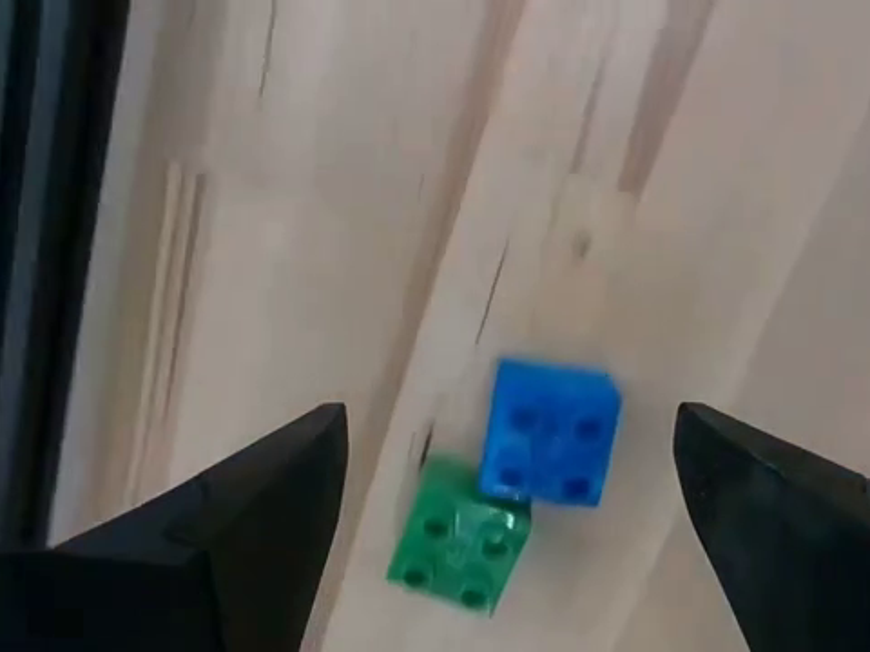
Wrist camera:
<question>Vertically, in the tool's frame, how far is it from the tool tip's line to the studded green block seen at (466, 531)? [mm]</question>
<answer>Down: 45 mm</answer>
<question>Which way must you shift to be aligned with the blue block seen at (555, 410): left or right?</question>
<answer>Right</answer>
<question>lateral delta fingertips to the studded green block seen at (466, 531)
[mm]</question>
<answer>Left: 10 mm</answer>
<question>Where along the depth axis is the blue block seen at (555, 410), counting from the camera? [mm]</question>
<answer>Roughly 142 mm</answer>
<question>Compute the distance along the gripper's forward axis from the finger tips to the studded green block seen at (466, 531). [mm]</question>
<answer>Roughly 29 mm</answer>
